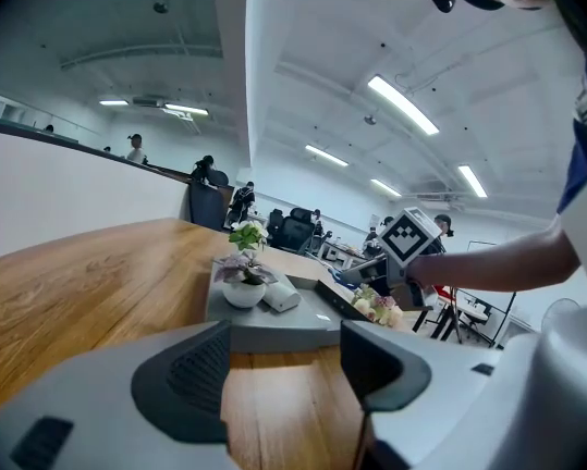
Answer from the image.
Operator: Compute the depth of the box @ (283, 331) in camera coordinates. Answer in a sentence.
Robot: I'd estimate 0.20 m.
